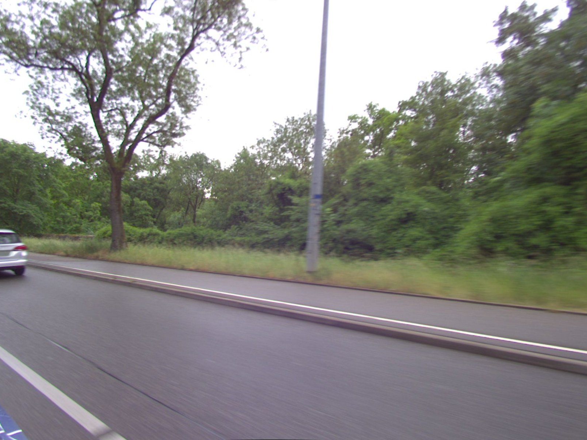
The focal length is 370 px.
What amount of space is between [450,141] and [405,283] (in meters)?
9.85

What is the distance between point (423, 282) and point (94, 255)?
1533 centimetres

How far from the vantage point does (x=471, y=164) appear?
1615 centimetres

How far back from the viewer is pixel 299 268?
1077 cm

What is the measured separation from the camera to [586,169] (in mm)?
9243

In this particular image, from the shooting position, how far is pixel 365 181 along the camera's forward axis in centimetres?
1445

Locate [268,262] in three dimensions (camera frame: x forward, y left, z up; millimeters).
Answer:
(11327, 800, -1272)

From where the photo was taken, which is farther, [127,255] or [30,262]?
[127,255]

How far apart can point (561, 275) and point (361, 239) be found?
18.7 feet

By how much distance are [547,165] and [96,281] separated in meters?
12.4

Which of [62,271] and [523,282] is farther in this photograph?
[62,271]

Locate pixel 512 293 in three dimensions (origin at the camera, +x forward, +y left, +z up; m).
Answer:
(7.17, -4.14, -1.36)

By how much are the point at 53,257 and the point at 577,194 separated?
71.9ft

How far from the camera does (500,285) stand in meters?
7.40

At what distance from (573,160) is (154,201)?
57.8 meters

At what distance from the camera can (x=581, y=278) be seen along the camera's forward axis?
25.1 ft

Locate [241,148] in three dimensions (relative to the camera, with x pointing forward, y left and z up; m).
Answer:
(45.99, 6.63, 8.79)

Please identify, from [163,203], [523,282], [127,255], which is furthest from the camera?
[163,203]

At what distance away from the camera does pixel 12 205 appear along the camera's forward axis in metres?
33.2

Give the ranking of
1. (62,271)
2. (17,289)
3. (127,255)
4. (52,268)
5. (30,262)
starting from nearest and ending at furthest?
1. (17,289)
2. (30,262)
3. (62,271)
4. (52,268)
5. (127,255)

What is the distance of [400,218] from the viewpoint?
43.0 ft

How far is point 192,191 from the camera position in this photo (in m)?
59.8

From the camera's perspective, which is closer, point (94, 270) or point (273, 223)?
point (94, 270)
